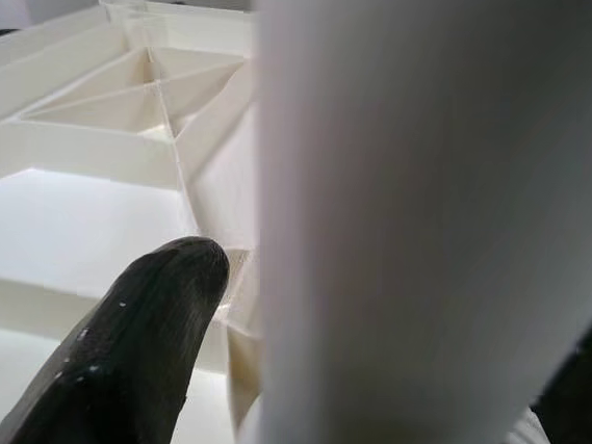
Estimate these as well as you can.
Input: Depth to the spot at [131, 310], please. I need it in centimetres. Return JSON.
Output: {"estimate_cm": 6.4}
Input: Distance of the spot at [366, 64] from the lens? I need it in centimetres. Return JSON.
Output: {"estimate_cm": 5.9}
Input: What's the depth to the spot at [172, 315]? I need it in centimetres. Return JSON.
Output: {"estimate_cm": 6.9}
